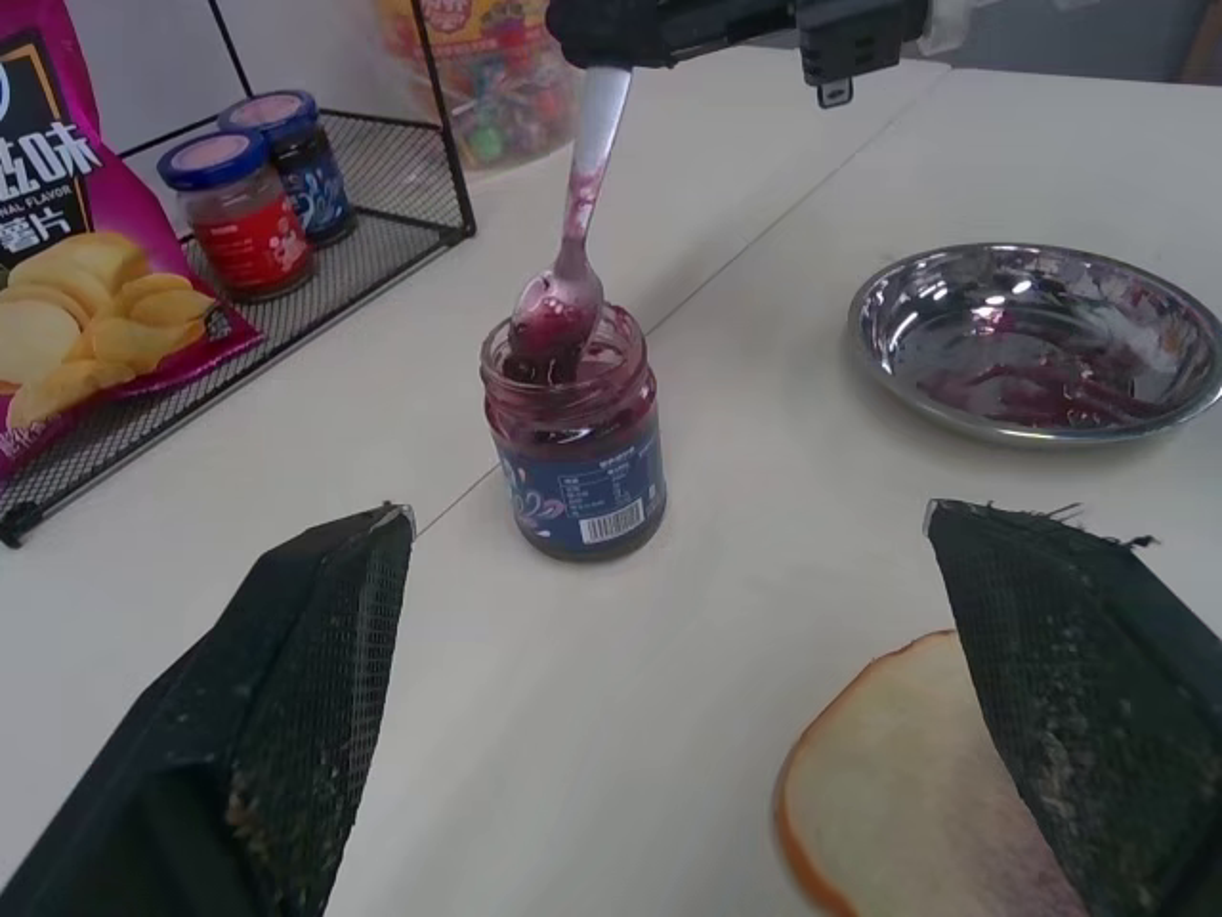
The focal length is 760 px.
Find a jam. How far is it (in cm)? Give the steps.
Pixel: (579, 447)
Opposite edges: (499, 448), (657, 423)
Size in pixels = sqrt((657 - 499)^2 + (448 - 423)^2) = 160 px
Physical size: about 5.2 cm
Distance from the camera = focal length * physical size / size in pixels = 760 * 5.2 / 160 = 24.7 cm
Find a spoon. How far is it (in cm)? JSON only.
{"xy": [558, 310], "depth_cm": 23.1}
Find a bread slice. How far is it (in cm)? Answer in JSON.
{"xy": [905, 820], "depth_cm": 18.3}
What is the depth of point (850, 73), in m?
0.22
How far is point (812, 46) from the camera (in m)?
0.21
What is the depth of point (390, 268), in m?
0.45
